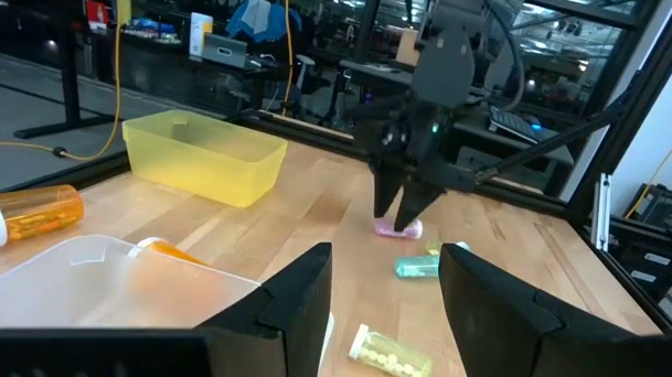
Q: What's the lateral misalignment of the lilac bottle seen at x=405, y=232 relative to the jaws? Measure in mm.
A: Right: 62 mm
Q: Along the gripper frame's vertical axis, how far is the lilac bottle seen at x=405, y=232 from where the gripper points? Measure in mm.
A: Down: 162 mm
